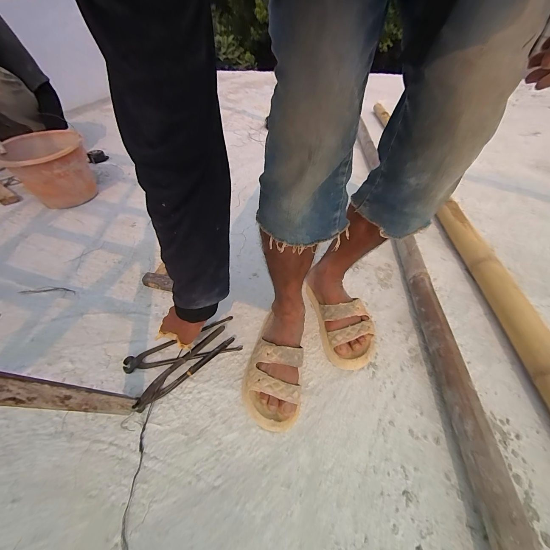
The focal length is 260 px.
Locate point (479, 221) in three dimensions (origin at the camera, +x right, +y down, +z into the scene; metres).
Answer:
(0.759, -0.198, 0.966)

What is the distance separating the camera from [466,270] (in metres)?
0.730

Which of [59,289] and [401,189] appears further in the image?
[59,289]

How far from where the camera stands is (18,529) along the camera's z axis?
1.263 feet

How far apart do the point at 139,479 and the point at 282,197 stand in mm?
499

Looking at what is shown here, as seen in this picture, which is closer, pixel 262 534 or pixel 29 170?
pixel 262 534

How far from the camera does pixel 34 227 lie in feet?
2.936

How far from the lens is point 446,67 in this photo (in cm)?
27.7

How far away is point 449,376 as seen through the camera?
0.486 m

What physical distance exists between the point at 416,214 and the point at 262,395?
40.1cm

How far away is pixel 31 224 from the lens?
0.907m

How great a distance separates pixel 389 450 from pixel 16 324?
868mm

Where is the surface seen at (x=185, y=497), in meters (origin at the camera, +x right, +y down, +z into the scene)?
(-0.142, 0.351, 0.411)

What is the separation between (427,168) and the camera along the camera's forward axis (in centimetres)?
32.7

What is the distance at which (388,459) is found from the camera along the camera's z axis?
17.40 inches

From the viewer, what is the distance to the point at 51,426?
0.483 metres

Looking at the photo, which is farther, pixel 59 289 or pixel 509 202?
pixel 509 202

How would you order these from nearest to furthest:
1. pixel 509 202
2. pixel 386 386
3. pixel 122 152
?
1. pixel 386 386
2. pixel 509 202
3. pixel 122 152

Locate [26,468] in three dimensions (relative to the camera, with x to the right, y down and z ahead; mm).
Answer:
(-421, 329, 441)

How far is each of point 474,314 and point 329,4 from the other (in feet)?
2.287

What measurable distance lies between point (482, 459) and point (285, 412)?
12.02 inches

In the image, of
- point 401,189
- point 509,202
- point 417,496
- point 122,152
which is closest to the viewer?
point 401,189

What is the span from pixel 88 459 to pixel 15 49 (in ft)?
5.092
